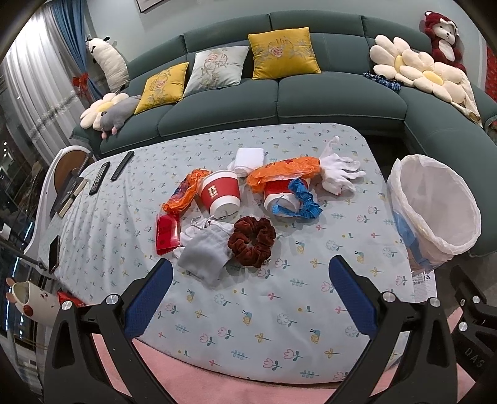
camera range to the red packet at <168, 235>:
0.341 m
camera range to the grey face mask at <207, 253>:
0.274 m
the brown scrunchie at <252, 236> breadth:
0.063 m
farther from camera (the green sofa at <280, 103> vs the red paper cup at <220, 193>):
The green sofa
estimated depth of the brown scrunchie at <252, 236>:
0.295 m
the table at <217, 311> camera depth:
0.243 m
